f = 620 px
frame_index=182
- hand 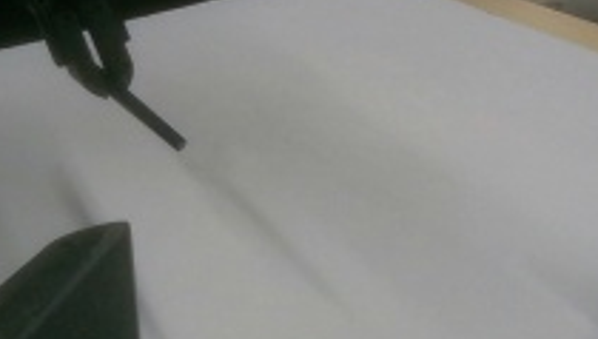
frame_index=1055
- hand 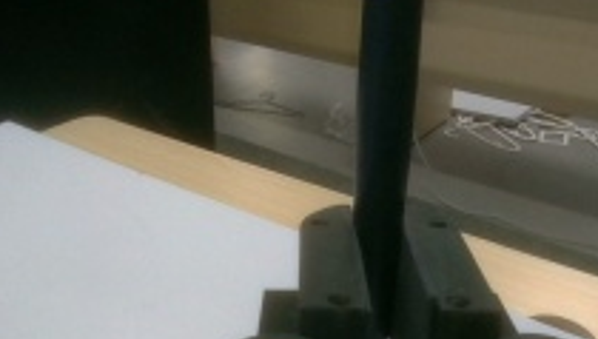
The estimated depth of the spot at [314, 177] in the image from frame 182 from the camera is 35.3 centimeters.
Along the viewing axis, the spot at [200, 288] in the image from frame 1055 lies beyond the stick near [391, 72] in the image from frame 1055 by 31.6 centimeters.
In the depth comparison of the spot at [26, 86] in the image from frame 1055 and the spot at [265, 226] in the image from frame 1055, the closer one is the spot at [265, 226] in the image from frame 1055.
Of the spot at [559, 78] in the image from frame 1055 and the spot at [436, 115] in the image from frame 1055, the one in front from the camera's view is the spot at [559, 78] in the image from frame 1055.
